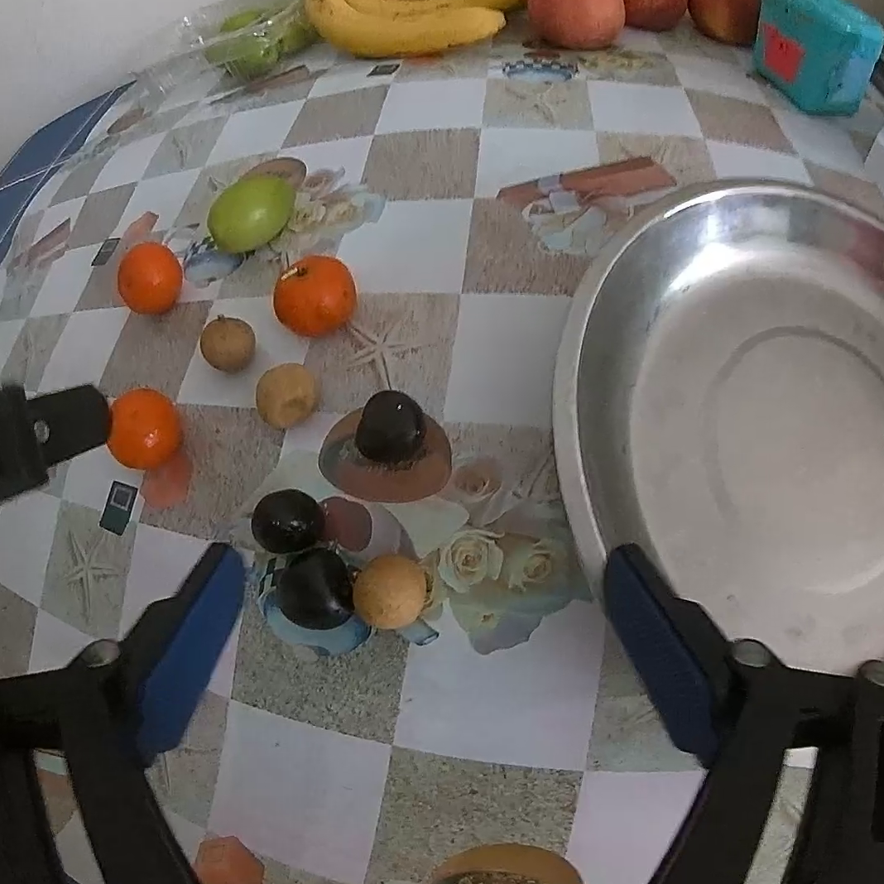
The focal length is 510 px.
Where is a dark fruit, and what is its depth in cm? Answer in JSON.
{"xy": [286, 517], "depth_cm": 17.3}
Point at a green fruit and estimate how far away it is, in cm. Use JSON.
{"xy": [254, 208], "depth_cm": 23.8}
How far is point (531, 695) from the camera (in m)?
0.150
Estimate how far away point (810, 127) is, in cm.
22.7
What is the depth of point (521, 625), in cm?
16.1
